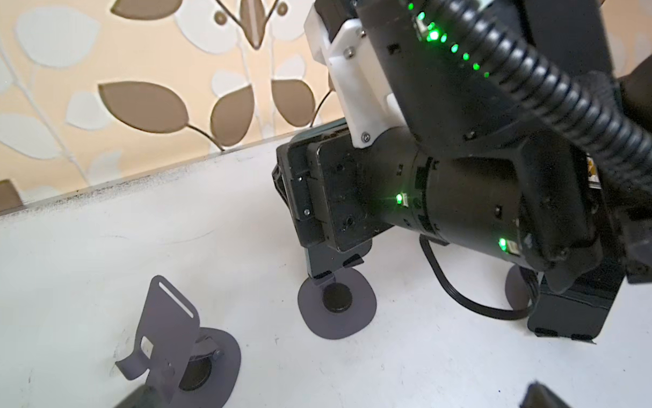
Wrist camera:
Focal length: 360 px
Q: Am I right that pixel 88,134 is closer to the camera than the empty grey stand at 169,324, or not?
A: Nope.
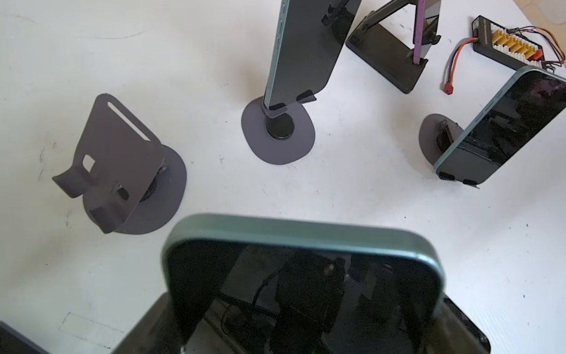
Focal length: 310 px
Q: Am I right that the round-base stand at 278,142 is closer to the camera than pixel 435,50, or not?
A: Yep.
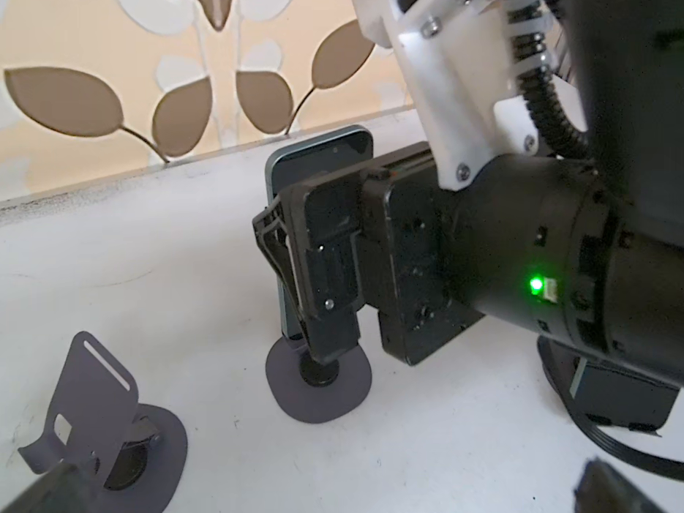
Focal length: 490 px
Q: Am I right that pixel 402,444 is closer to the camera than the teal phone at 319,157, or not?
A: Nope.
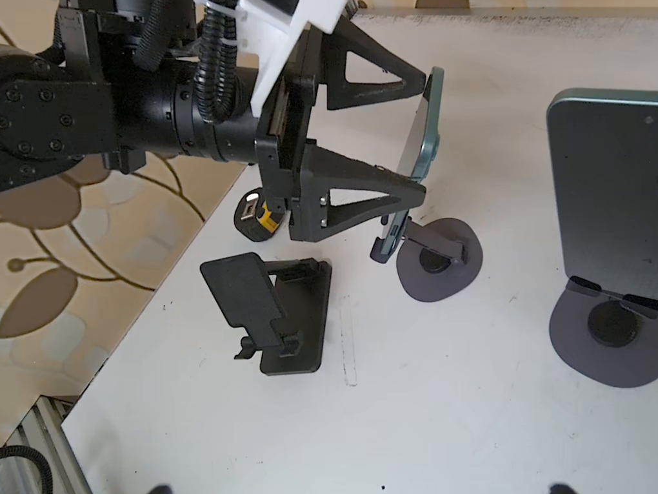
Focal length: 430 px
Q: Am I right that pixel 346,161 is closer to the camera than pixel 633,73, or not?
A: Yep.
